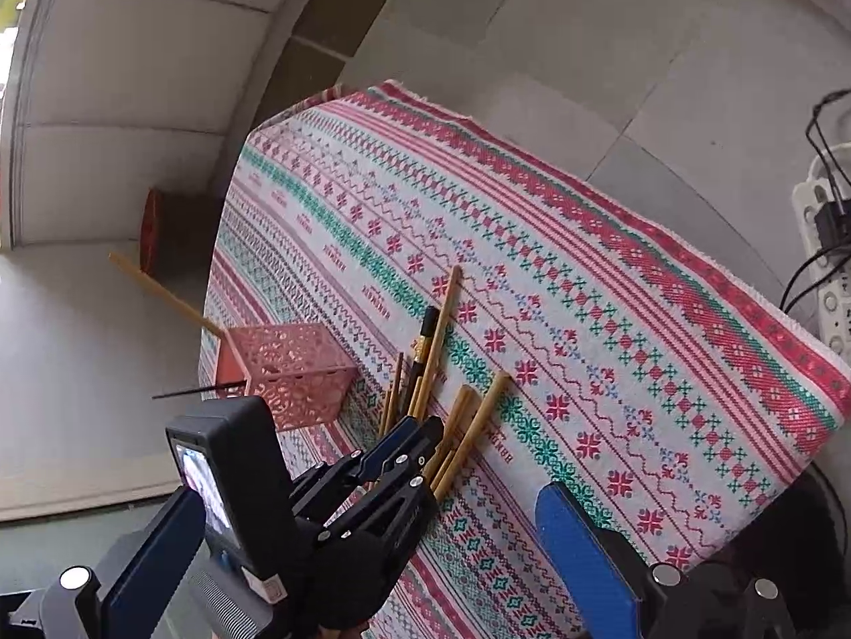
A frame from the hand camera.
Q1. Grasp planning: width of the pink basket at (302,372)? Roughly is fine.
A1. ~90 mm

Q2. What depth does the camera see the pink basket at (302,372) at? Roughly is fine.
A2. ~320 mm

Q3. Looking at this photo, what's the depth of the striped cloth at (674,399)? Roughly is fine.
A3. ~161 mm

